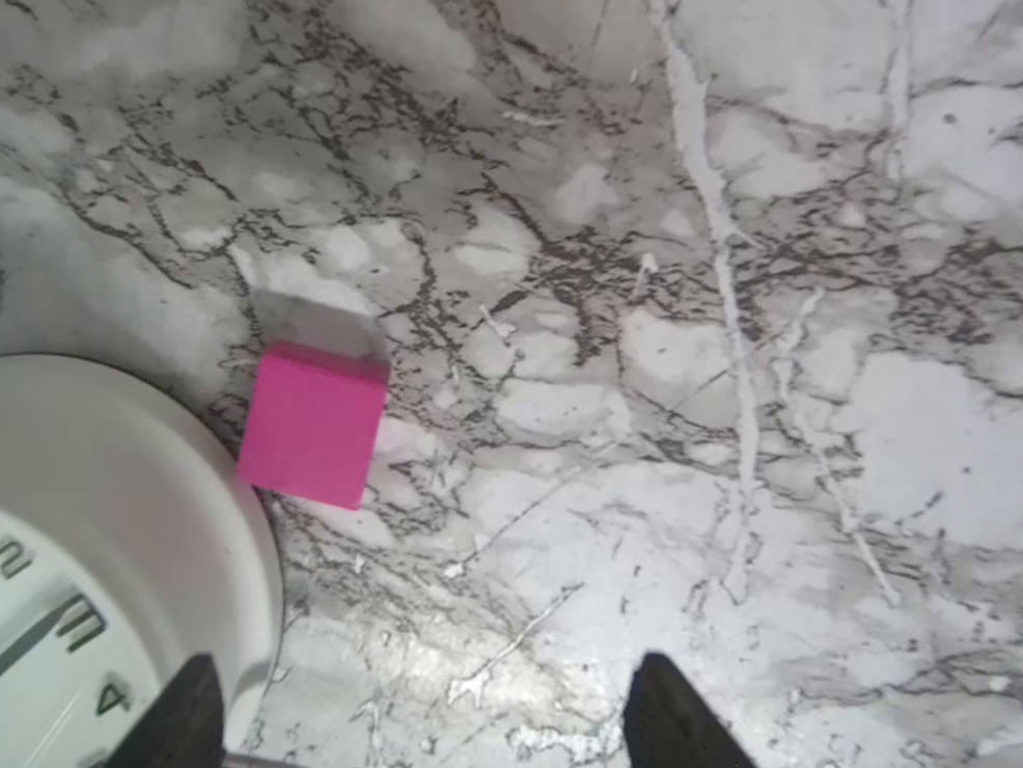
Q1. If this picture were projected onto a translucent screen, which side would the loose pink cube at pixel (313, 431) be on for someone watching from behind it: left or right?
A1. right

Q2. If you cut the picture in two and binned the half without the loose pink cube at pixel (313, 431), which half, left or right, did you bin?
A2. right

